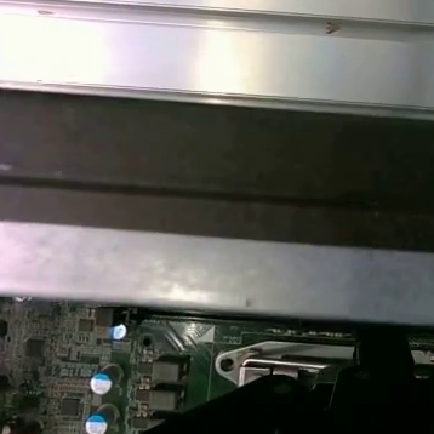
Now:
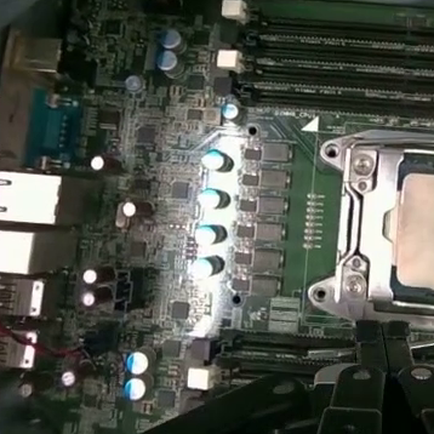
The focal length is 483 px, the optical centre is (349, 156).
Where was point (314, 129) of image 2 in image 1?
[210, 339]
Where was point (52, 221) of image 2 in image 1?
out of view
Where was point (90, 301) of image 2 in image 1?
out of view
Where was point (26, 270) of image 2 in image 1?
out of view
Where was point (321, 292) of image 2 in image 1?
out of view
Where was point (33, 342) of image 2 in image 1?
out of view
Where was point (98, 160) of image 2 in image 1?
out of view
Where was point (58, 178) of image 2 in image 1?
out of view
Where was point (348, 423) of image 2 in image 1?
on the gripper
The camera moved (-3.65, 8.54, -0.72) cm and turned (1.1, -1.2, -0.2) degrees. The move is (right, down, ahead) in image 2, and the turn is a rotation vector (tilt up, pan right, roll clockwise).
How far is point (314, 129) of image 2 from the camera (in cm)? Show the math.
Same point in image 1: (210, 339)
Lens distortion: small
With the camera's turn undone = (210, 339) rotated by (-1.1, 1.2, 0.2) degrees = (219, 348)
Parallax in y = 348 - 129 = 219 px
Pixels from centre = 348 - 156 = 192 px
Depth = (focal length * move down - pixels from centre * move ahead) / parallax = (483 * 8.54 - 192 * (-0.72)) / 219 = (4124.82 - (-138.24)) / 219 = 4263.06 / 219 = 19.5 cm
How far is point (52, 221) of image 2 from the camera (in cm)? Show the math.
Same point in image 1: out of view, so can't triangulate
Depth by eye ~ 16.0 cm
